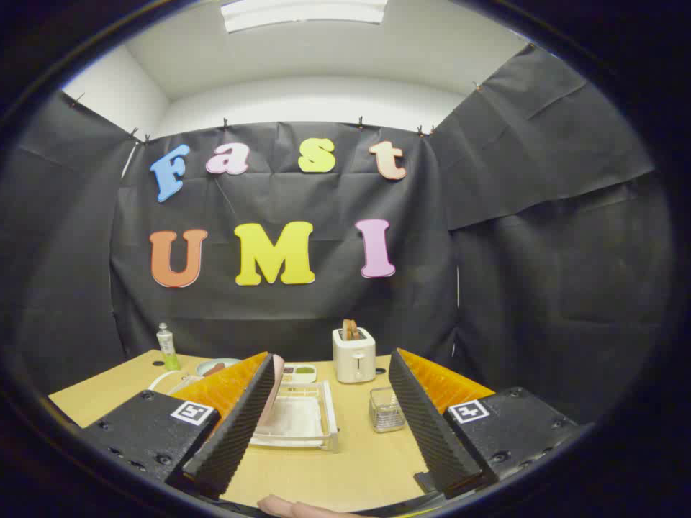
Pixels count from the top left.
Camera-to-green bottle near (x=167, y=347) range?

roughly 22.2 in

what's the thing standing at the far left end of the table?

It's a clear plastic bottle with a green lower part.

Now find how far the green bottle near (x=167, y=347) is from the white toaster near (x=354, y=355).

roughly 25.4 in

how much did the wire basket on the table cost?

Can't tell the wire basket's price from a photo.

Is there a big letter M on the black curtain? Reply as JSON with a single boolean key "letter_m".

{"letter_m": true}

